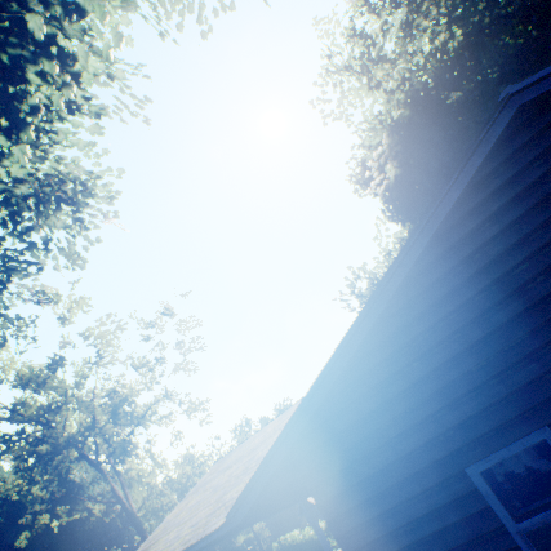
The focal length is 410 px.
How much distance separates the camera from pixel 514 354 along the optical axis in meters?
4.95

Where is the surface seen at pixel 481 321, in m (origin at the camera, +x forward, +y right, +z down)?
(5.21, 2.53, 0.61)

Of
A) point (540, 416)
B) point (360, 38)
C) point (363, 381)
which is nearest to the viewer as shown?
point (540, 416)

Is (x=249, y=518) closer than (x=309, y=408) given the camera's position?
No

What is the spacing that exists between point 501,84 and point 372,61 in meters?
5.67

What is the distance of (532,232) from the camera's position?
5.17 m

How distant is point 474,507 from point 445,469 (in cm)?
51

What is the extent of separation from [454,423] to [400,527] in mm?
1541

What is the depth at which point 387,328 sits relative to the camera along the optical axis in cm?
579

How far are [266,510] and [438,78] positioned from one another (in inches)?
787

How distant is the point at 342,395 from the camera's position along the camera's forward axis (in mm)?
5904

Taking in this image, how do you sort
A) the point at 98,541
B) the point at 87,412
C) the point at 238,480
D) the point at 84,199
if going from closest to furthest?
the point at 238,480 → the point at 87,412 → the point at 84,199 → the point at 98,541

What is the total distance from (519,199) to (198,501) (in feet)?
27.8

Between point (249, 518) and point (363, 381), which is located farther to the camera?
point (249, 518)

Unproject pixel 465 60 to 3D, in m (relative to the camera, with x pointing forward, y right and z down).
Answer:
(20.83, 8.56, -9.59)

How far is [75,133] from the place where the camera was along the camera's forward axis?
62.1 ft

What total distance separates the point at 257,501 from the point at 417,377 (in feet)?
9.68

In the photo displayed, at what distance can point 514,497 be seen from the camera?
12572mm

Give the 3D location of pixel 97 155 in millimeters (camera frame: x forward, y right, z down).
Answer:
(22258, -9446, -6150)

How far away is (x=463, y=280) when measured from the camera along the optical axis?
5435 mm

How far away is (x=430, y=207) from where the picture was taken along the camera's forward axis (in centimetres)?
525

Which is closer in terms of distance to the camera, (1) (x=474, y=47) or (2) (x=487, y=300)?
(2) (x=487, y=300)

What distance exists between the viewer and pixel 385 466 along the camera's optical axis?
5.37 metres
